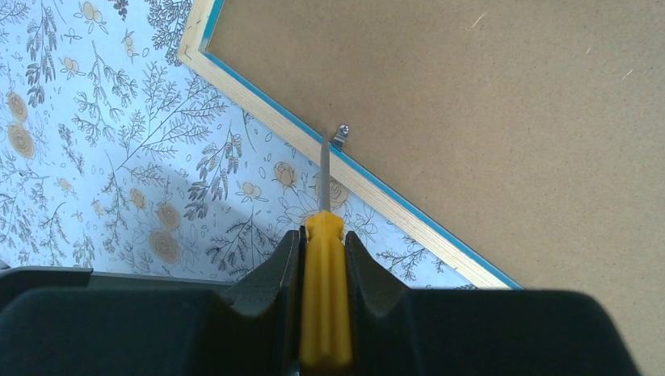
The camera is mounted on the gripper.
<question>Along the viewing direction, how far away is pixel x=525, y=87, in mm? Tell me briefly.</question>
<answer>Around 184mm.</answer>
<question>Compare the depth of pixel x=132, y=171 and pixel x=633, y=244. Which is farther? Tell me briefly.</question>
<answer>Pixel x=132, y=171, I'd say.</answer>
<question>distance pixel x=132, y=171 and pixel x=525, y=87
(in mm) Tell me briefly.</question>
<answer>Roughly 330mm.</answer>
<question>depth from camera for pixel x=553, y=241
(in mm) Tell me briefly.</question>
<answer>Approximately 209mm.</answer>
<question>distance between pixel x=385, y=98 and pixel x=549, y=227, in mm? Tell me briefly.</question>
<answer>About 125mm, straight-line.</answer>
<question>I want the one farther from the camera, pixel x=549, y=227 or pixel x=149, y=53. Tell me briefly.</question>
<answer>Pixel x=149, y=53, I'd say.</answer>
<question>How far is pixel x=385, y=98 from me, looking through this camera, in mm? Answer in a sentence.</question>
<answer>Pixel x=385, y=98 sits about 213mm away.</answer>
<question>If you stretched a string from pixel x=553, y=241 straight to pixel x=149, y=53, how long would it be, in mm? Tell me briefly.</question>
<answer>318mm</answer>
